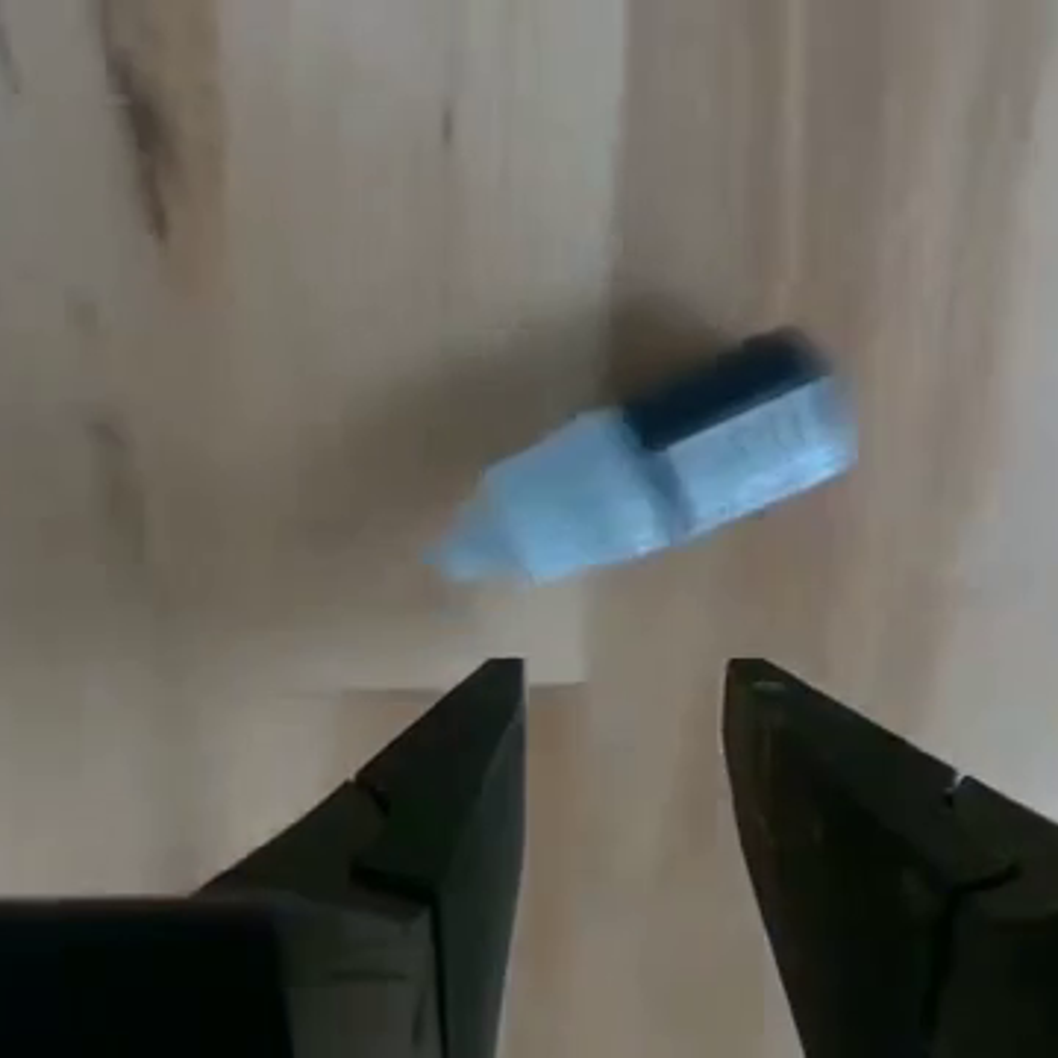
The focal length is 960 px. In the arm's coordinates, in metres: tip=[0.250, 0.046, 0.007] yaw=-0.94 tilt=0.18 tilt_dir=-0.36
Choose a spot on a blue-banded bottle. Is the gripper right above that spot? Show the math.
Blue-banded bottle: at (662, 477)
Spot straight below the gripper: (601, 633)
Gap right in the image: about 0.002 m
Gap up in the image: about 0.026 m
Image right, in the arm's axes = (cos(yaw), sin(yaw)) = (cos(-0.94), sin(-0.94)) = (0.590, -0.808)
Image up, in the arm's axes = (-sin(yaw), cos(yaw)) = (0.808, 0.590)
Move = gap right * image right + gap up * image up = 0.002 * (0.590, -0.808) + 0.026 * (0.808, 0.590) = (0.022, 0.014) m
New position = tip + move = (0.250, 0.046) + (0.022, 0.014) = (0.272, 0.060) m
Distance to move = sqrt(0.022^2 + 0.014^2) = 0.026 m
Lined up (within 0.02 m)? 0.026 >= 0.02, so no
